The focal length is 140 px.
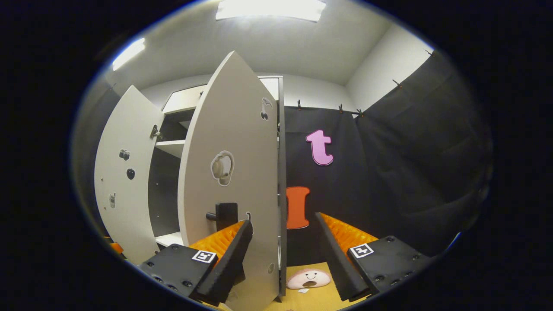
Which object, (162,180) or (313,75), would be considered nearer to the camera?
(162,180)

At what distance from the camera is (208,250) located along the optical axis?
74 mm

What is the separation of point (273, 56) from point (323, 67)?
82.6cm

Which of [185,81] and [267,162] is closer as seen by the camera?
[267,162]

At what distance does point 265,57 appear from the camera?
63.36 inches

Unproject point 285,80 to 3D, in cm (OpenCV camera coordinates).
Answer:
(13.5, -139.6, 184.2)

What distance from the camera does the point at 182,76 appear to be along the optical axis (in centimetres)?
158.2

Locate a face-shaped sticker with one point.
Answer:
(309, 278)

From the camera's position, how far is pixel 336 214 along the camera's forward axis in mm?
753

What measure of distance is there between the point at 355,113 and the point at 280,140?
1.05 meters

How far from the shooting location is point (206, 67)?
152.6 cm

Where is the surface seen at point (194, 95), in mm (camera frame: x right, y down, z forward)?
(-344, -297, 444)

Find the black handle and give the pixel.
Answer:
[224, 214]

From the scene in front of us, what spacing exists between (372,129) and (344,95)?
132.7 cm

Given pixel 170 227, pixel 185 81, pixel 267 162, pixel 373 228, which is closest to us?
pixel 267 162

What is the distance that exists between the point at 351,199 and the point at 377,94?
1558mm

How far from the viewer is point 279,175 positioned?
0.34m

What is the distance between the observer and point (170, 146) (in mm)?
405

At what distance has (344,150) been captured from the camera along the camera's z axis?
2.942 feet
